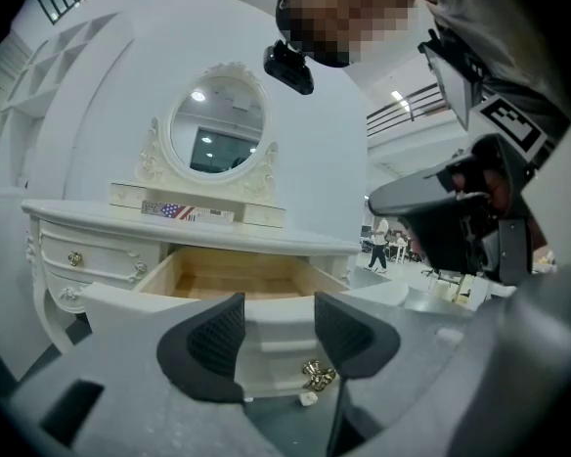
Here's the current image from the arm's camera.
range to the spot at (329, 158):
85.5 cm
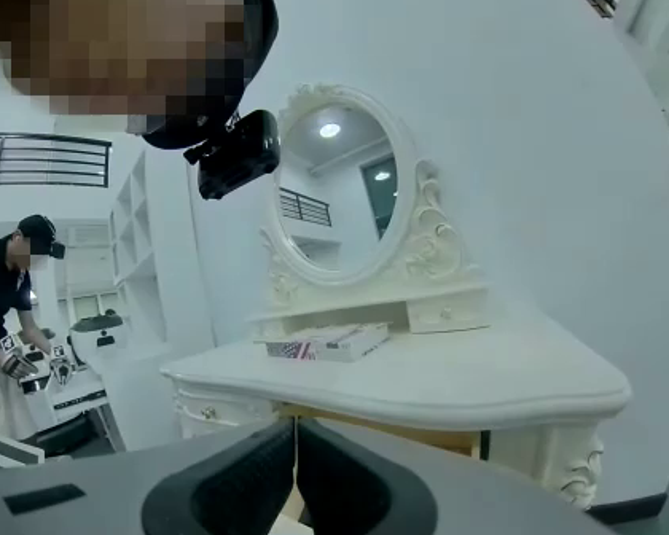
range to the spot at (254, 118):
19.9 cm
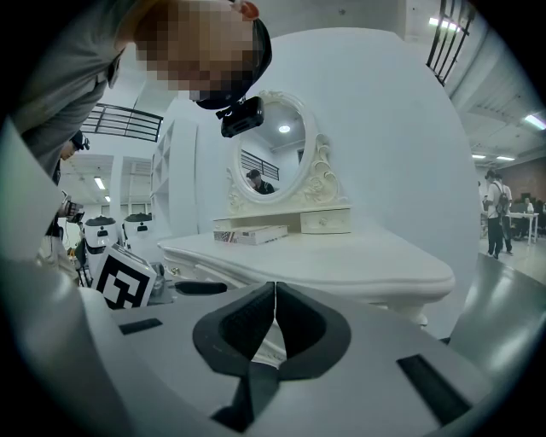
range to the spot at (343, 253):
21.1 cm
